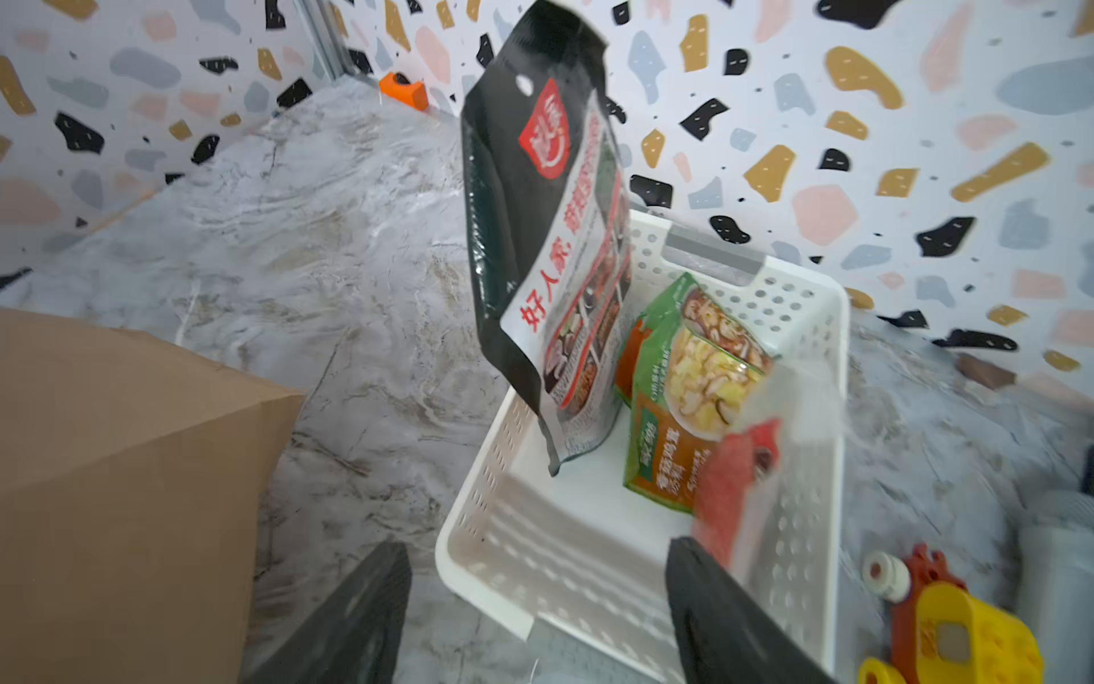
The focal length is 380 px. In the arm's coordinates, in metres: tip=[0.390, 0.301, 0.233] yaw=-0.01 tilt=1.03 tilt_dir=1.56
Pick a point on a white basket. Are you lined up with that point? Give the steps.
White basket: pixel (552, 549)
Spot straight below the gripper: (539, 586)
Offset right in the image ≈ 0.010 m
Offset up in the image ≈ 0.023 m
Image right, in the arm's axes = (cos(yaw), sin(yaw)) = (cos(-0.01), sin(-0.01)) = (1.000, -0.010)
Image up, in the arm's axes = (-sin(yaw), cos(yaw)) = (0.010, 1.000)
Move = offset right × image right + offset up × image up = 0.010 × (1.000, -0.010) + 0.023 × (0.010, 1.000) = (0.010, 0.023) m
New position = tip + move = (0.390, 0.301) + (0.010, 0.023) = (0.400, 0.324) m
Length of the move = √(0.010² + 0.023²) = 0.025 m
Lined up (within 0.02 m)? 0.025 ≥ 0.02, so no
